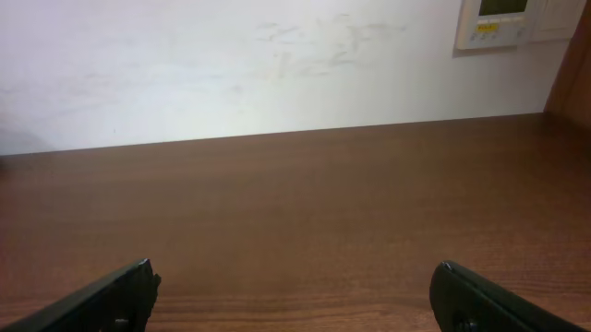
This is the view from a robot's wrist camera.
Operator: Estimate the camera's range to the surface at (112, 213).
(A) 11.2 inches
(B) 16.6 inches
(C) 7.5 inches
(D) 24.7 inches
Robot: B
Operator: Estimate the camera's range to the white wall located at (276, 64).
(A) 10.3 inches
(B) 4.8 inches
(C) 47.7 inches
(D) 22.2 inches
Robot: D
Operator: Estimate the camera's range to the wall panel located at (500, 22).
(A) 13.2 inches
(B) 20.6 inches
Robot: B
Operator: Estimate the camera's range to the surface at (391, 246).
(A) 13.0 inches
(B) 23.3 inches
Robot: A
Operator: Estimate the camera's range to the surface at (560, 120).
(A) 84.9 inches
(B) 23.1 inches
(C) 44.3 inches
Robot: B
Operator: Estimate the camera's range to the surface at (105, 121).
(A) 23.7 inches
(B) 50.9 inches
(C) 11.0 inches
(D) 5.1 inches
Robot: A
